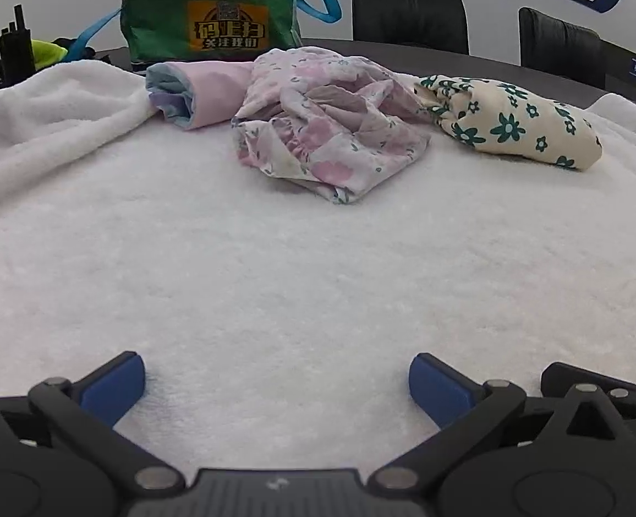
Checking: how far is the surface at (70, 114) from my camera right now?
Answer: About 12.2 inches.
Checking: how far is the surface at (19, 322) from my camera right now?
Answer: About 6.0 inches.
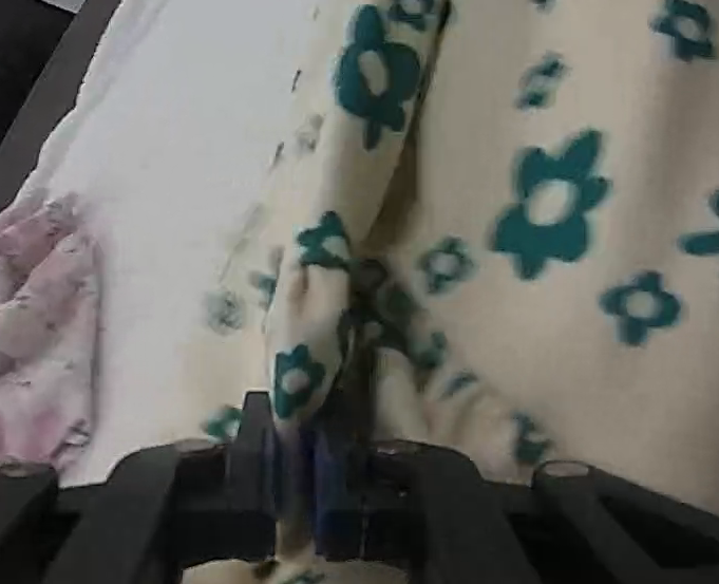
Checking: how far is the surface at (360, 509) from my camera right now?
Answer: About 4.2 inches.
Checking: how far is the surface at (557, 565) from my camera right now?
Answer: About 3.3 inches.
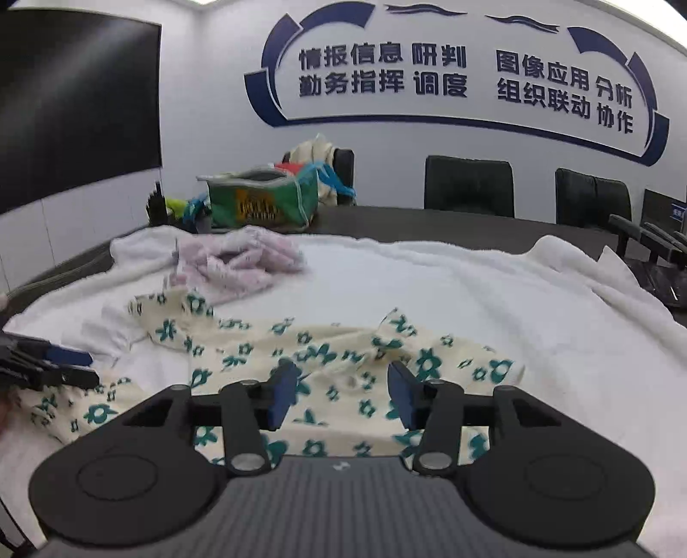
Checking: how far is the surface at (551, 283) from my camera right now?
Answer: About 17.5 inches.
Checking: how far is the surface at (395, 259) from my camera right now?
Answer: About 22.0 inches.
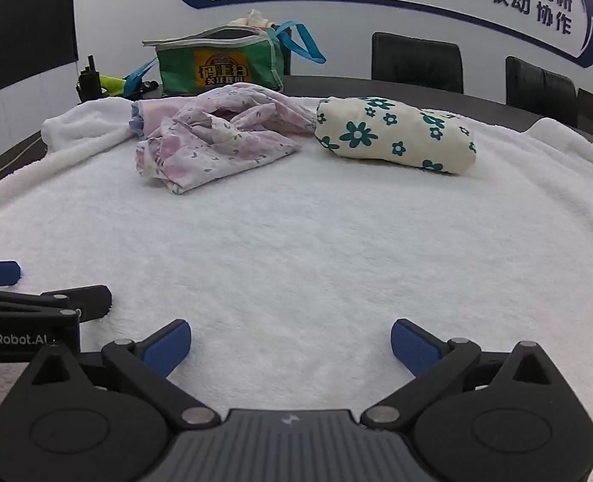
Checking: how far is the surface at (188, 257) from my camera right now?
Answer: About 7.8 inches.
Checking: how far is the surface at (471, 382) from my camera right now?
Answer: About 3.0 inches.
